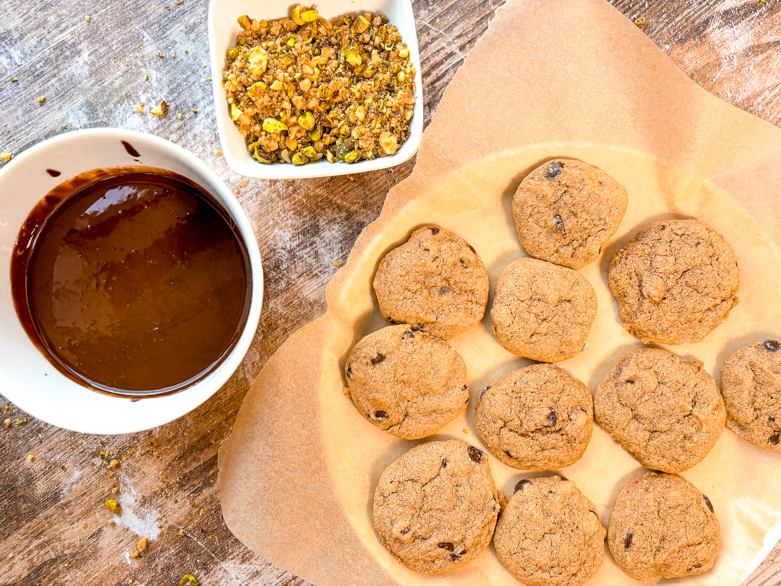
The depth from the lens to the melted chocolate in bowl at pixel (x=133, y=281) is twenty-seven centimetres.
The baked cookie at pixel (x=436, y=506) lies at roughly thirty centimetres from the camera.
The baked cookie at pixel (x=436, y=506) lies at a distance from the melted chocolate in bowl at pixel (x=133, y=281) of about sixteen centimetres.
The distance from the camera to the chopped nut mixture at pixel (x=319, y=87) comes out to twenty-nine centimetres.
